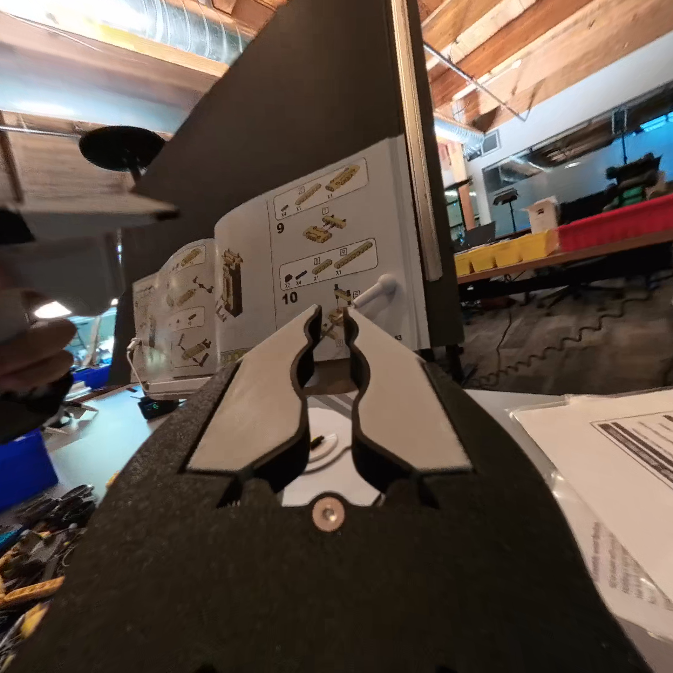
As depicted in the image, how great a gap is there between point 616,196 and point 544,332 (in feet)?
4.371

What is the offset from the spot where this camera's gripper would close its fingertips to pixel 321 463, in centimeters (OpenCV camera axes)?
(-1.6, 15.1, 15.1)

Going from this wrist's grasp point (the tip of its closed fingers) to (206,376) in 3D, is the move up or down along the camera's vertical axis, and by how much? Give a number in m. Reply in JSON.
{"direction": "down", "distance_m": 0.050}

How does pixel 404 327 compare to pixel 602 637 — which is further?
pixel 404 327

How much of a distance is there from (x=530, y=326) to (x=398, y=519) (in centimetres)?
320.0

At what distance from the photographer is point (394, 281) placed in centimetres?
15.4

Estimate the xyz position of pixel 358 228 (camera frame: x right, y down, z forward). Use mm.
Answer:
(13, -65, 171)

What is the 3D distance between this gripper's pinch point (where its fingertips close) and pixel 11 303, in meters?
0.176

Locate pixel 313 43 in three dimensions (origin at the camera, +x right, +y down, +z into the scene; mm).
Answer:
(-17, -213, 205)

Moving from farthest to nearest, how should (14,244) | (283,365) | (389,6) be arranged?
(389,6), (14,244), (283,365)

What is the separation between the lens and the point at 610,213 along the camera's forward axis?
3.391ft

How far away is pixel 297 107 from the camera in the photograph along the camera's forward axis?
0.681 ft

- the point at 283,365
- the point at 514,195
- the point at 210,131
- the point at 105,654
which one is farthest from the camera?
the point at 514,195

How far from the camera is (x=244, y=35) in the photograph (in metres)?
1.980

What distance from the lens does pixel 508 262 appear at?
4.255ft

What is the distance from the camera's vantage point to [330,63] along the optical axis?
193 millimetres

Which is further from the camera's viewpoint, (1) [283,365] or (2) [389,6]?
(2) [389,6]

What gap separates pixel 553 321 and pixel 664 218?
193.9 cm

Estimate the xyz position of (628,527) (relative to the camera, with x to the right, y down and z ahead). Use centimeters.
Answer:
(17.5, 11.4, 16.9)

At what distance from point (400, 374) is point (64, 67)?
3.091 meters

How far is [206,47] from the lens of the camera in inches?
73.83

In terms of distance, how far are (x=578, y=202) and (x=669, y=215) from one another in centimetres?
192.2

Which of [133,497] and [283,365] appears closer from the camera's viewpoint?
[133,497]

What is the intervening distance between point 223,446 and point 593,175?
6.583 m

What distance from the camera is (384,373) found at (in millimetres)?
92

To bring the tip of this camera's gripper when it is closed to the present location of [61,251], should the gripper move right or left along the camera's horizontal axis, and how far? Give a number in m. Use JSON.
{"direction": "left", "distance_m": 0.140}

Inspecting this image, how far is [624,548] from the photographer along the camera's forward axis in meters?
0.160
